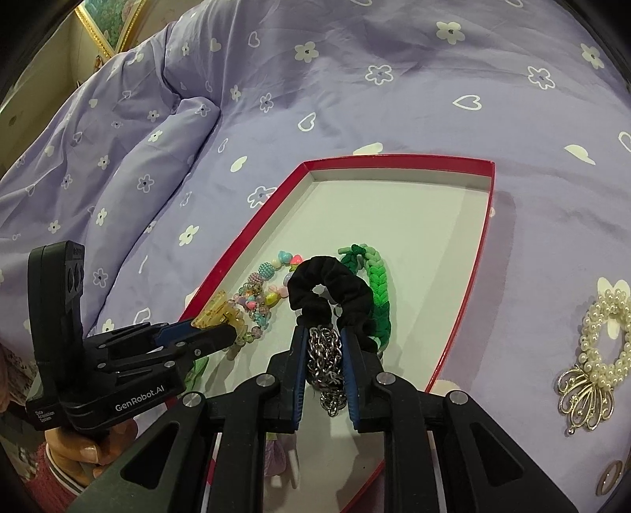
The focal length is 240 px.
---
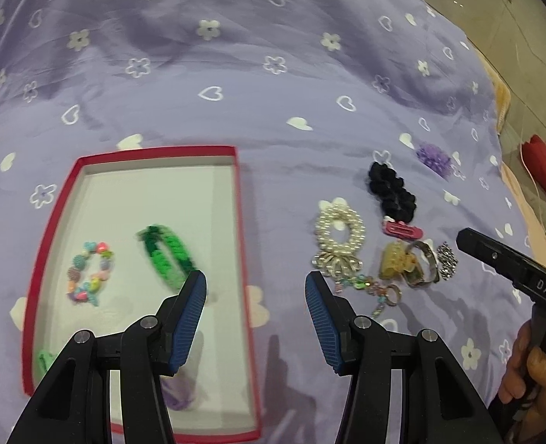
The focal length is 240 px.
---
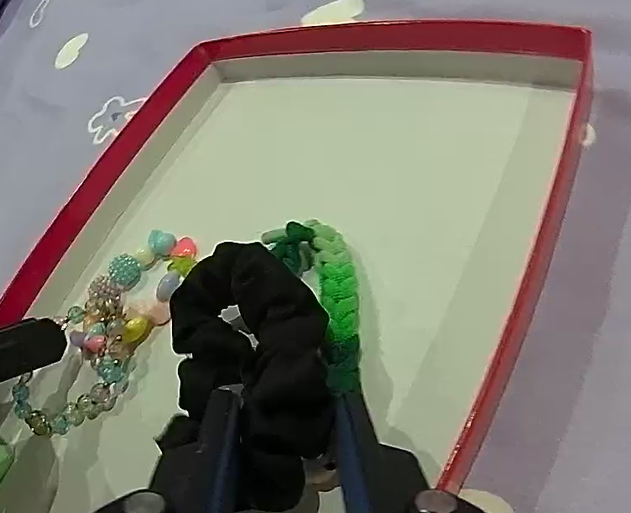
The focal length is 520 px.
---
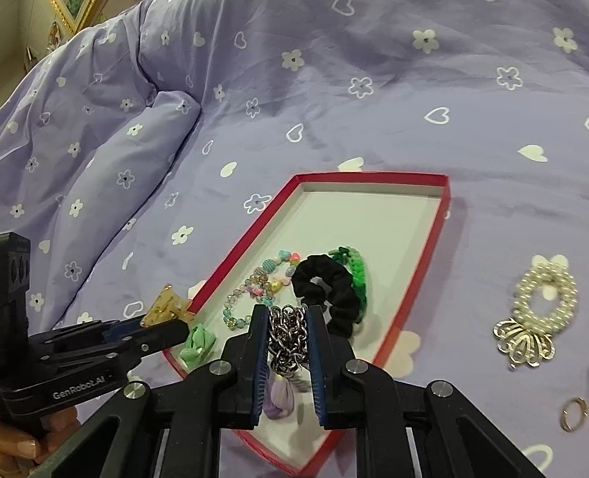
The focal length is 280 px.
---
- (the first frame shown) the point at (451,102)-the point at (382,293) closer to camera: The point at (382,293).
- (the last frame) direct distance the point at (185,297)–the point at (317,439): 24.6 cm.
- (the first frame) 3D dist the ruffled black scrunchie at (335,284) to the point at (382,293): 3.2 cm.
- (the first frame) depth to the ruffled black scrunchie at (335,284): 13.6 cm.
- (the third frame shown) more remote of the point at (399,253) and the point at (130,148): The point at (130,148).
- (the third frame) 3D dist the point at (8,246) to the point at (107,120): 10.0 cm.
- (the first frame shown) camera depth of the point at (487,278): 12.5 cm.
